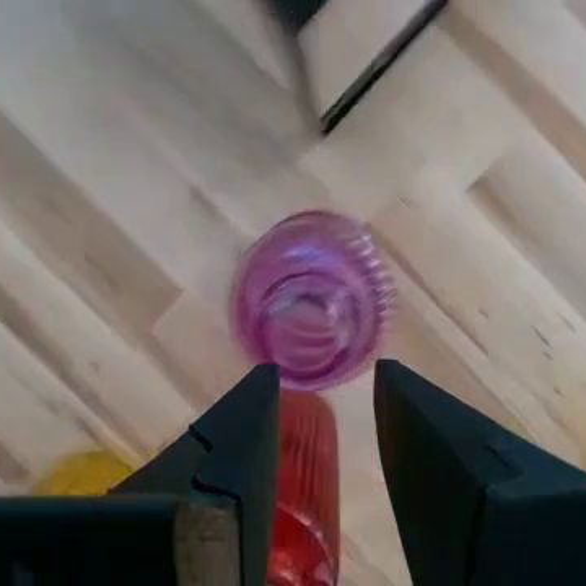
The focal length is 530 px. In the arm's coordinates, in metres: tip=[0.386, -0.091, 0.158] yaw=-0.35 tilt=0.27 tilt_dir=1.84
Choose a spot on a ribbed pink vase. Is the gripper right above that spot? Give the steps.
Ribbed pink vase: at (311, 295)
Going straight down, the gripper lands at: (340, 333)
Gap right in the picture ≈ -0.008 m
Gap up in the picture ≈ 0.011 m
Picture right, in the arm's axes = (cos(yaw), sin(yaw)) = (cos(-0.35), sin(-0.35)) = (0.939, -0.343)
Picture up, in the arm's axes = (-sin(yaw), cos(yaw)) = (0.343, 0.939)
Move = gap right · picture right + gap up · picture up = -0.008 · (0.939, -0.343) + 0.011 · (0.343, 0.939) = (-0.004, 0.013) m
New position = tip + move = (0.386, -0.091) + (-0.004, 0.013) = (0.382, -0.078) m
Length of the move = √((-0.004)² + 0.013²) = 0.014 m
Lined up (within 0.02 m)? 0.014 < 0.02, so yes
